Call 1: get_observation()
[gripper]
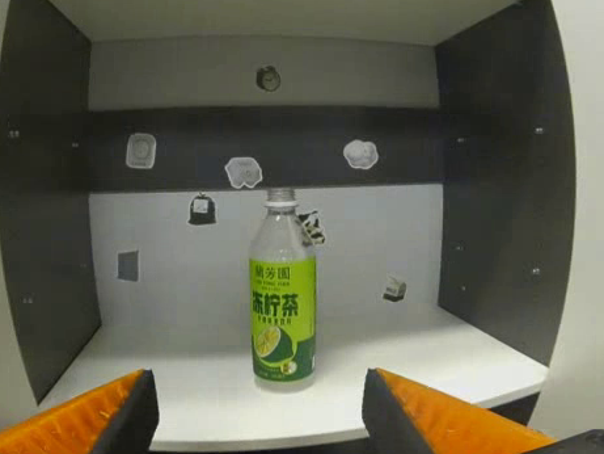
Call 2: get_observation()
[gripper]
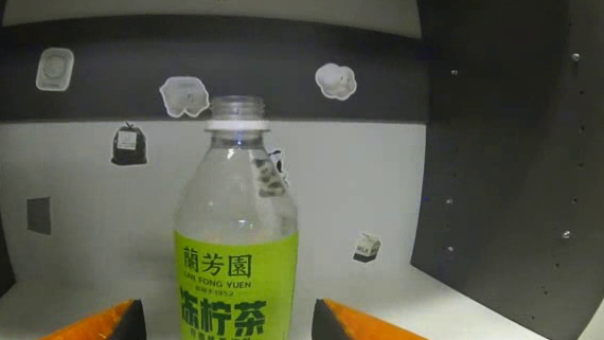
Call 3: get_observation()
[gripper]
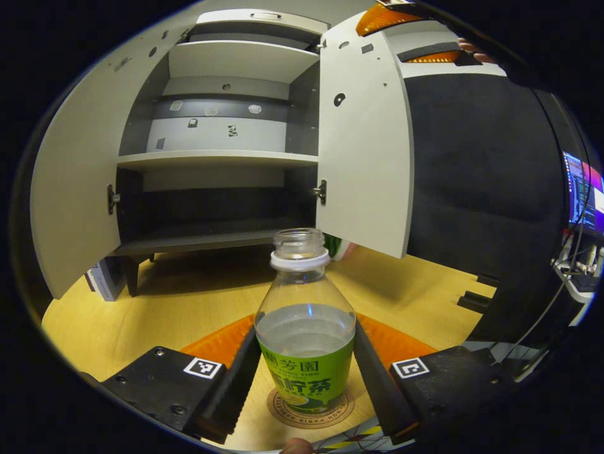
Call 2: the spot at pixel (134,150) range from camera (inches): 11.2
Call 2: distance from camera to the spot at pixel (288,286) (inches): 5.9
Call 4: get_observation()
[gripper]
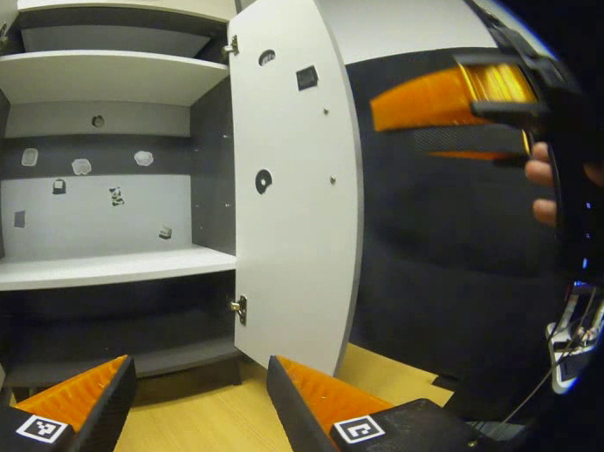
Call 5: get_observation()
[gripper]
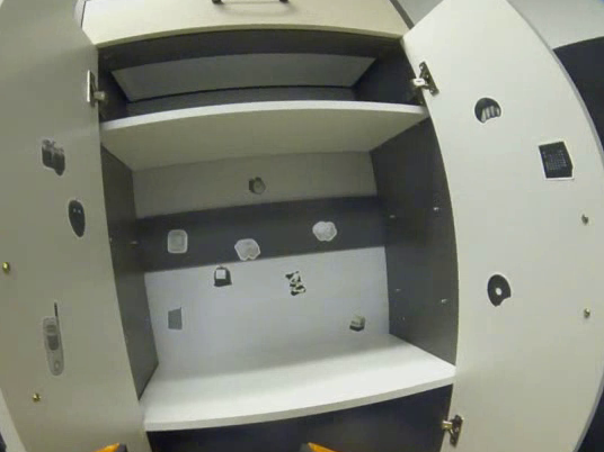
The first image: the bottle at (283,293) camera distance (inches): 13.7
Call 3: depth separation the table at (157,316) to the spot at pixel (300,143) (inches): 11.0
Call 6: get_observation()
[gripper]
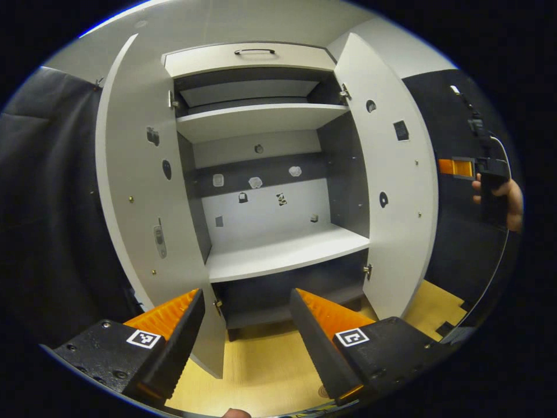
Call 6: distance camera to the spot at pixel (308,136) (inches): 27.0
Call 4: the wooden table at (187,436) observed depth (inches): 13.2
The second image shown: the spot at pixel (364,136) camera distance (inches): 14.5
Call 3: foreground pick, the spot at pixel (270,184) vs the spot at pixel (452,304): spot at pixel (452,304)
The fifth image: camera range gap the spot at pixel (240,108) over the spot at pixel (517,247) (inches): 3.7
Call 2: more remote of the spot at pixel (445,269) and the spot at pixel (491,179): spot at pixel (445,269)
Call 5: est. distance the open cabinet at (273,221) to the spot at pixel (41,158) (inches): 19.6
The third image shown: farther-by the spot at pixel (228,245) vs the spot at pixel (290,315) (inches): 11.7
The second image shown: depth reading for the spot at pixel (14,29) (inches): 8.6
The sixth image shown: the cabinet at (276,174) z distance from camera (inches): 26.6
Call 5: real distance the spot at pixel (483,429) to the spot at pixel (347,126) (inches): 21.4
